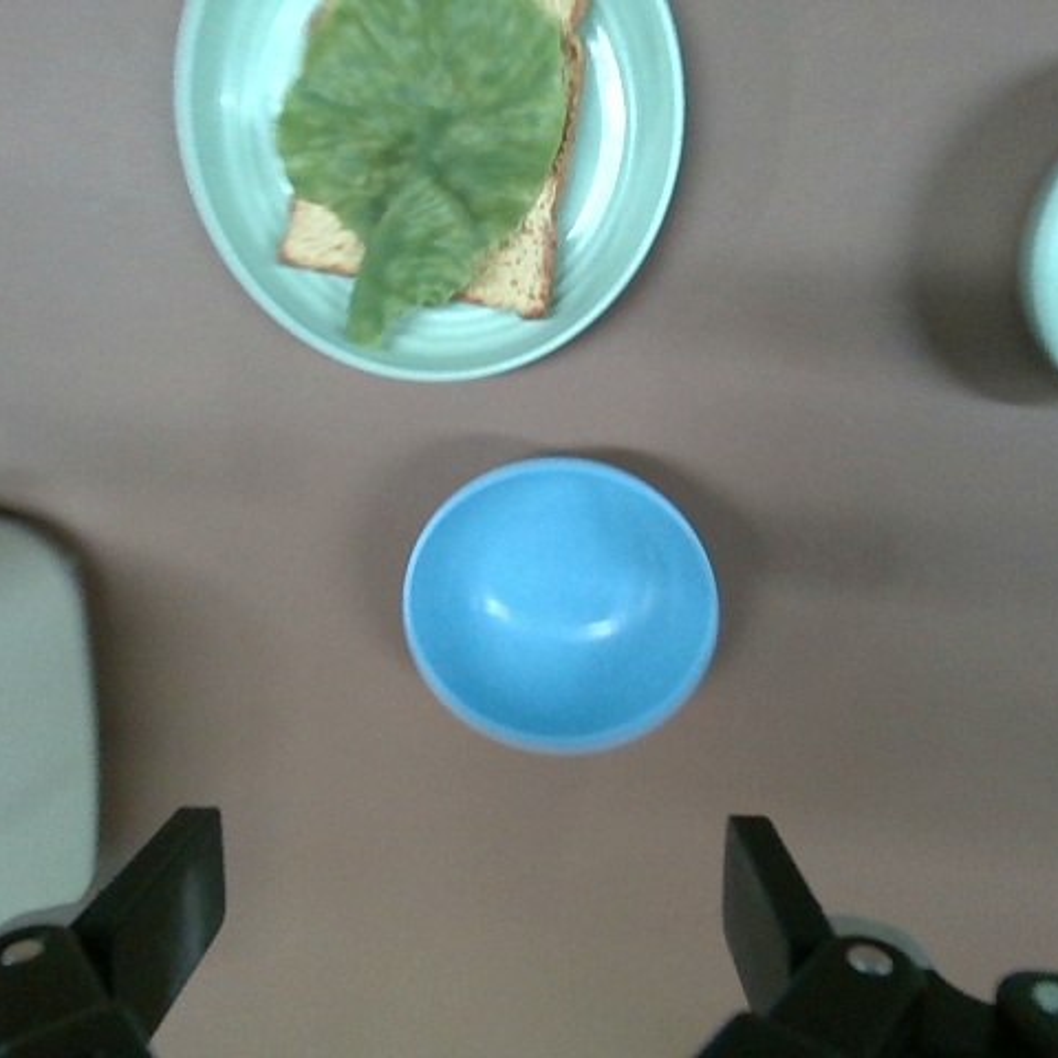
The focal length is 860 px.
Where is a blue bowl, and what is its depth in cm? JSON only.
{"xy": [558, 583], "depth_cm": 41.0}
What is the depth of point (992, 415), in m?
0.373
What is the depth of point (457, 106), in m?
0.322
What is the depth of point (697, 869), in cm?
47.1
